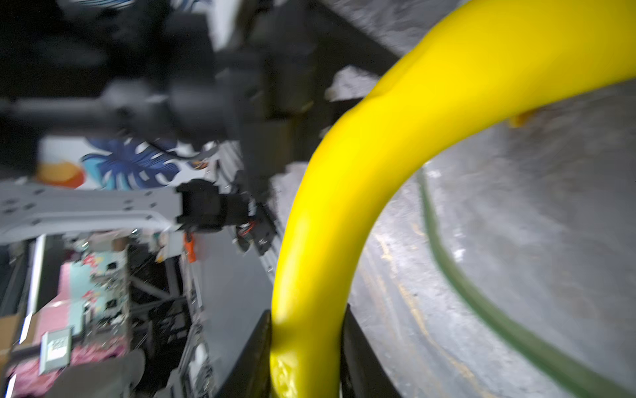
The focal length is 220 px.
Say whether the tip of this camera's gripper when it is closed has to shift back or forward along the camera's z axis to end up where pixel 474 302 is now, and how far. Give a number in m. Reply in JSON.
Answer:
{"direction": "forward", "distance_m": 0.097}

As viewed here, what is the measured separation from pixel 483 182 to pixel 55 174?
0.835m

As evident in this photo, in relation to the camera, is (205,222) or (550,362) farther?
(205,222)

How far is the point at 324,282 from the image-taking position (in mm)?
73

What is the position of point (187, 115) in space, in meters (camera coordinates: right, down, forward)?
(-0.055, -0.034, 0.102)

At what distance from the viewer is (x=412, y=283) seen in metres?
0.231

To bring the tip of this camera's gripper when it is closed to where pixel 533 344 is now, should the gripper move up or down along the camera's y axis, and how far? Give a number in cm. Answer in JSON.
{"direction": "down", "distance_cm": 5.4}

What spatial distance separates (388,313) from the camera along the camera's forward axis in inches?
9.80

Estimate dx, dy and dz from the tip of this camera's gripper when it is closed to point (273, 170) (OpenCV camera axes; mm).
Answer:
(-16, -61, 3)

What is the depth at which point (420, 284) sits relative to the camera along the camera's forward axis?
225mm

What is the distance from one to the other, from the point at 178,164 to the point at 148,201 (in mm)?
363

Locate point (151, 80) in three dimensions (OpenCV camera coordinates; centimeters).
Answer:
(-6.8, -4.6, 9.7)

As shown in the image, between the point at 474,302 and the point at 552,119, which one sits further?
the point at 474,302

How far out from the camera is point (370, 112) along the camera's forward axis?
65mm

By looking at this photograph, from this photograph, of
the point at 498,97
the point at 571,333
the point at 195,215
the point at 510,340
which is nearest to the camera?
the point at 498,97

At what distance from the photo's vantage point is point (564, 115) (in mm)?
158

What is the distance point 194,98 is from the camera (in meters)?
0.098

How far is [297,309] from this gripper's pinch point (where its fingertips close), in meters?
0.026

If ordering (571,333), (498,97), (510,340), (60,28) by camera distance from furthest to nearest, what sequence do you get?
(510,340) → (571,333) → (60,28) → (498,97)

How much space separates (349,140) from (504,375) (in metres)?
0.236

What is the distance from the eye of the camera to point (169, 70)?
9.7cm

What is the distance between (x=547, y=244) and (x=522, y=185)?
4.3 centimetres

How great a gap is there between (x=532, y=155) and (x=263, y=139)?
205 millimetres

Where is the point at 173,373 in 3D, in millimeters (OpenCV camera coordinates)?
(-504, 624, 832)

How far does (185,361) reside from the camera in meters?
0.767

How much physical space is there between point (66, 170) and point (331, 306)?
2.504 feet

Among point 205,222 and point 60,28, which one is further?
point 205,222
